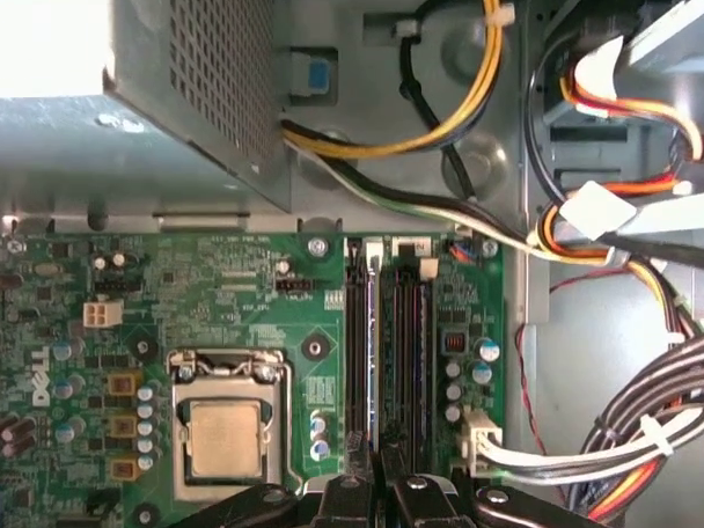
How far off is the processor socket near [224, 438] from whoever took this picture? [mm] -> 193mm.
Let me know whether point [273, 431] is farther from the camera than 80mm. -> Yes.
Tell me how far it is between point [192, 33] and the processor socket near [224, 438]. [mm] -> 162mm.
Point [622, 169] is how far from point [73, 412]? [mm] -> 265mm.
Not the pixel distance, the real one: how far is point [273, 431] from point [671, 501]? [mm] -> 193mm.
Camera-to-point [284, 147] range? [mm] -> 191mm.
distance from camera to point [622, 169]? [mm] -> 202mm.
